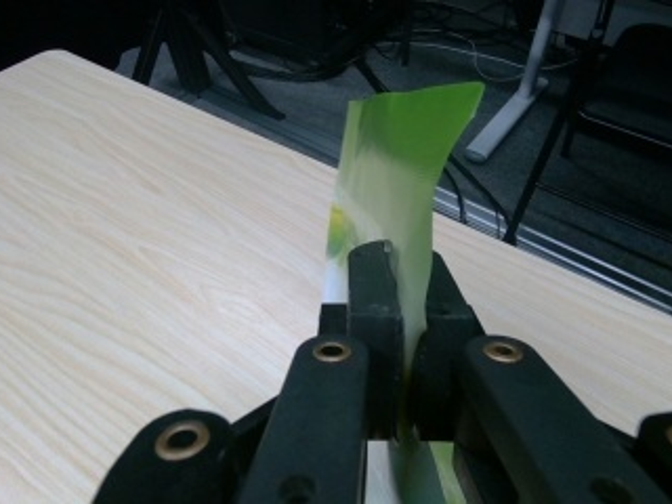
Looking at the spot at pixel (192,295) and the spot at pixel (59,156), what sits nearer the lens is the spot at pixel (192,295).
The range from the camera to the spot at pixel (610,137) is 33 in.
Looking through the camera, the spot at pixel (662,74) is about 34 in away.
